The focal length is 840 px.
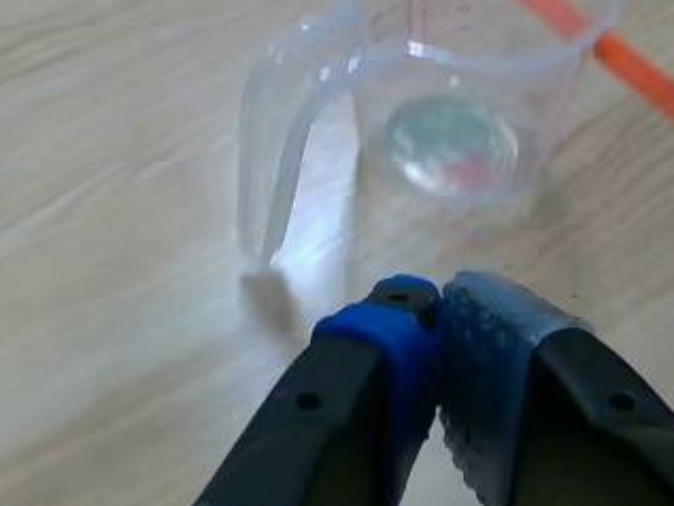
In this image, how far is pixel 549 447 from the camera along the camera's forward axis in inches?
3.61

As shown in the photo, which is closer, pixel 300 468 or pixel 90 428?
pixel 300 468

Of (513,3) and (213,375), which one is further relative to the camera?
(513,3)

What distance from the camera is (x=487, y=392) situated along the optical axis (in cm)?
10.6

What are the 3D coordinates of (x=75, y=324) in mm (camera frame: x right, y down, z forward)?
(-89, 24, 288)

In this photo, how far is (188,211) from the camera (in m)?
0.318

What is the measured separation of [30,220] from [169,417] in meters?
0.100

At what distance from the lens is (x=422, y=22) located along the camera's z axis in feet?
1.115

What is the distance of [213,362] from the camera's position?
280 millimetres

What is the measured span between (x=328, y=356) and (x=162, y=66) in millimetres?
292

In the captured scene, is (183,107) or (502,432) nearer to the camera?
(502,432)

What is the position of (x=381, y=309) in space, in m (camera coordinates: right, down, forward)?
(0.006, 0.007, 0.109)

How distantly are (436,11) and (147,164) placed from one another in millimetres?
130

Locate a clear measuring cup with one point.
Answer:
[479,52]

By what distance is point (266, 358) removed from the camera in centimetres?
28.1

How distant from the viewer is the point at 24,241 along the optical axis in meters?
0.309

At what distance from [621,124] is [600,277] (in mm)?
81

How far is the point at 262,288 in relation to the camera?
11.72 inches
